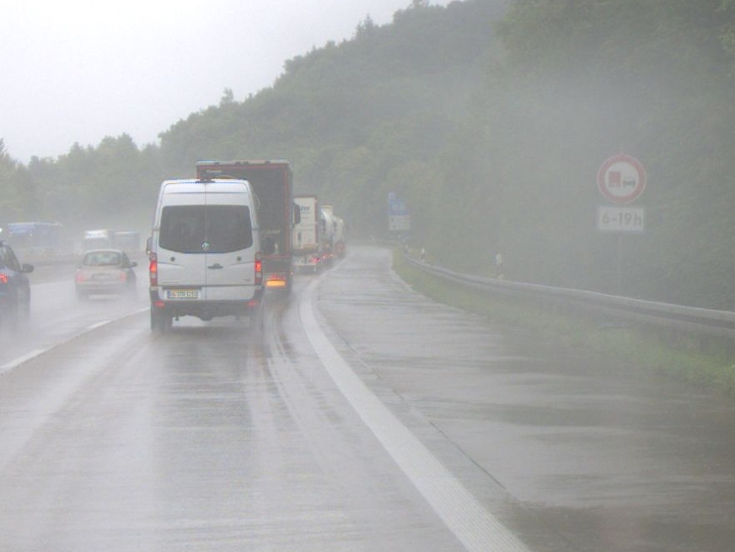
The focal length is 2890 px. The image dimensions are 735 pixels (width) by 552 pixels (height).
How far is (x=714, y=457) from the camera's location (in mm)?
44412

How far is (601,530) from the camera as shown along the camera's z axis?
44.5 metres

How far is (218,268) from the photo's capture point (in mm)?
48434

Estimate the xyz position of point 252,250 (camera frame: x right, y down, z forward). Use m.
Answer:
(-1.93, -0.43, 48.46)

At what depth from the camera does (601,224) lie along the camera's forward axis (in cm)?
4467

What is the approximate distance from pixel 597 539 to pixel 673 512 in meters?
1.27

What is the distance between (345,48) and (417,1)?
1338 millimetres

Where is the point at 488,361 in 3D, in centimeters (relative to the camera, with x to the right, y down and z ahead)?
(187, 131, 4470)

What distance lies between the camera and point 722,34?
177 ft

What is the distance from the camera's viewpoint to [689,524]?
4437 cm

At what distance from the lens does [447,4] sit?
146 ft

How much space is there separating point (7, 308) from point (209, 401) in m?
6.44

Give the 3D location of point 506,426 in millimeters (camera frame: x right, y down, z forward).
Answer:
(2129, 2309, 44705)

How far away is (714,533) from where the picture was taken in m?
44.3

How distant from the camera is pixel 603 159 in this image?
4463 centimetres

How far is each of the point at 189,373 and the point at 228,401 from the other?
2.61 ft
